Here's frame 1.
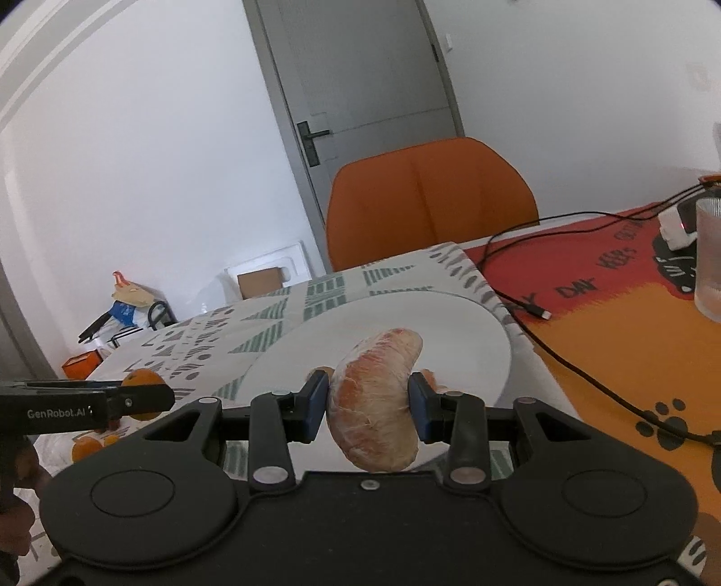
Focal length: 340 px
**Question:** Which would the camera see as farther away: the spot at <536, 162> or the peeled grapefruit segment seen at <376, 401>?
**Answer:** the spot at <536, 162>

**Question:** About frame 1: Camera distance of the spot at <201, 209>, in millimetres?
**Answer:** 1589 millimetres

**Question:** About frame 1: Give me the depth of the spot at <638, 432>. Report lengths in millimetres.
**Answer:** 146 millimetres

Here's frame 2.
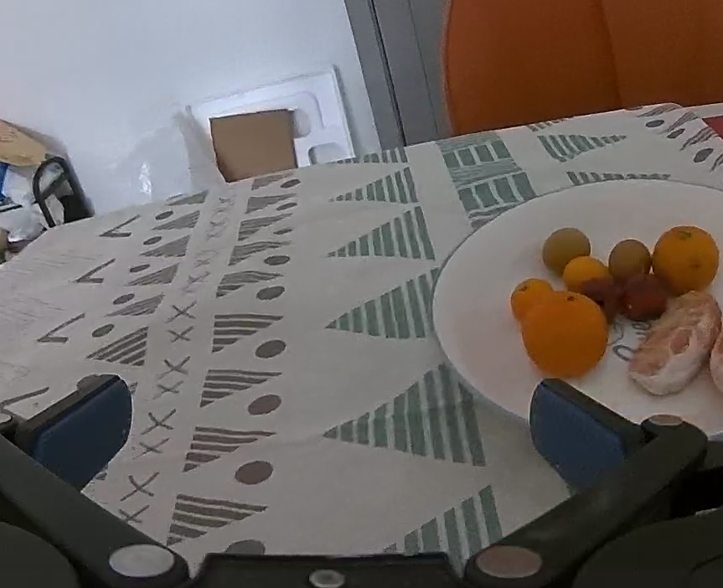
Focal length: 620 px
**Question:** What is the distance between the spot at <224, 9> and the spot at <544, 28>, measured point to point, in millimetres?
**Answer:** 1170 millimetres

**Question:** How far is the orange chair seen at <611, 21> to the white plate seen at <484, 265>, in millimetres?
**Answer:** 574 millimetres

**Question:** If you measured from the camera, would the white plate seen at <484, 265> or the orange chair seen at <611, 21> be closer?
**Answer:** the white plate

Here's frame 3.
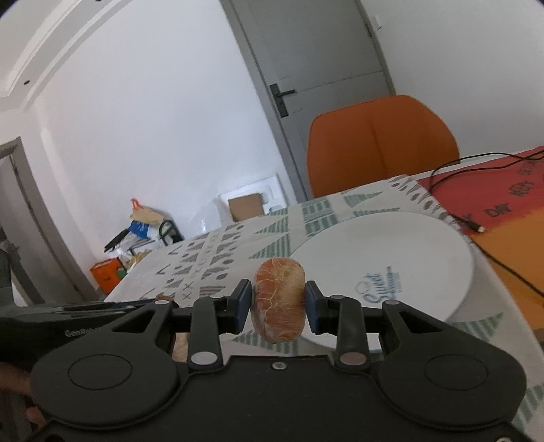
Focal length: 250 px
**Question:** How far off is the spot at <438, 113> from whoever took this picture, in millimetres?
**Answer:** 1003 millimetres

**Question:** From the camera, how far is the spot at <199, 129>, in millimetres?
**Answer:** 1632 millimetres

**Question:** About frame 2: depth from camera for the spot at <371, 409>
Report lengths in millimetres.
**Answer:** 306 millimetres

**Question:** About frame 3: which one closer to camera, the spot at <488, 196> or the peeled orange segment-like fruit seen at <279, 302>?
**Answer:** the peeled orange segment-like fruit seen at <279, 302>

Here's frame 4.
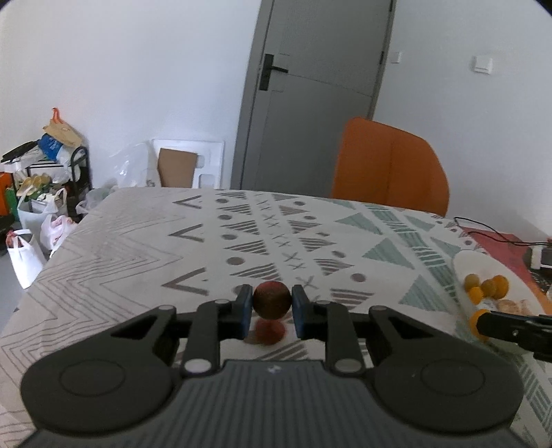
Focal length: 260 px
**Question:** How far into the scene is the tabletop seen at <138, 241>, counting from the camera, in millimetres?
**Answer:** 265 millimetres

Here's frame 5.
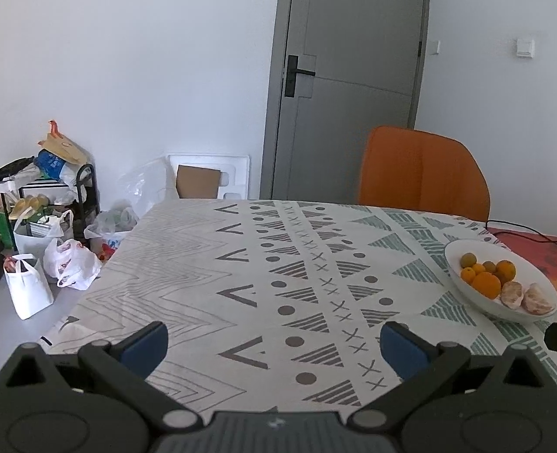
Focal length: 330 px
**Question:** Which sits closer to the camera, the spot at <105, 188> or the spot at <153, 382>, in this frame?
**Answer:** the spot at <153, 382>

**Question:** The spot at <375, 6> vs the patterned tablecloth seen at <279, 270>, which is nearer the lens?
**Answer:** the patterned tablecloth seen at <279, 270>

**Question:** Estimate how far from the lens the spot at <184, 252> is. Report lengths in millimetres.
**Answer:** 433 millimetres

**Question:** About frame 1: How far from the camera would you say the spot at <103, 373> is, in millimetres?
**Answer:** 446 millimetres

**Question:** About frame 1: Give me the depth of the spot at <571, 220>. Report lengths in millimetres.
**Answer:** 483 millimetres

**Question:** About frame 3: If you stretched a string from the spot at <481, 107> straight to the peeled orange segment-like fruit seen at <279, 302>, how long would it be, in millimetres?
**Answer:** 1034 millimetres

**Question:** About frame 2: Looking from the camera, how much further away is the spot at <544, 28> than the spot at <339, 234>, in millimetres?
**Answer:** 251 millimetres

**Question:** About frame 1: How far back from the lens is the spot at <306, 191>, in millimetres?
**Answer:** 1597 millimetres

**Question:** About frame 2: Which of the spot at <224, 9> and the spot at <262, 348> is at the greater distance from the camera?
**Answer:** the spot at <224, 9>

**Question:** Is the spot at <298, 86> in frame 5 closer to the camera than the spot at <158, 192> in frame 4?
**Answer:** nope

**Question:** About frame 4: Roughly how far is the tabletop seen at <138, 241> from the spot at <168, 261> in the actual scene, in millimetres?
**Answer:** 52 millimetres

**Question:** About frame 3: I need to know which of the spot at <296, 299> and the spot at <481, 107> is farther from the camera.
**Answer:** the spot at <481, 107>

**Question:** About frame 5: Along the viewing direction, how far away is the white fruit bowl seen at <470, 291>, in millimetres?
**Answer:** 352 millimetres

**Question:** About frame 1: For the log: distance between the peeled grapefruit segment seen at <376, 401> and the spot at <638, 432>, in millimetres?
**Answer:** 174 millimetres

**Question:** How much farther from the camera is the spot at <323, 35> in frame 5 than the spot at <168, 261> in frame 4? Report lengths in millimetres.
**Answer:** 1291 millimetres

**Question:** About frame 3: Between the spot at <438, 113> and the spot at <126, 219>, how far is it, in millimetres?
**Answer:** 2418 millimetres

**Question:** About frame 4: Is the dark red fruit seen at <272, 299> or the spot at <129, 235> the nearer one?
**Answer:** the dark red fruit seen at <272, 299>

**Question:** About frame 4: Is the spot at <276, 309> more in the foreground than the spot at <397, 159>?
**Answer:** yep

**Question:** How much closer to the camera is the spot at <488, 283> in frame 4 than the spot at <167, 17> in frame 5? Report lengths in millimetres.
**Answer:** 1138 millimetres

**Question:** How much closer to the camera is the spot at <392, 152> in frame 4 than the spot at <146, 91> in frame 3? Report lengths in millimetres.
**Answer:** 774 millimetres

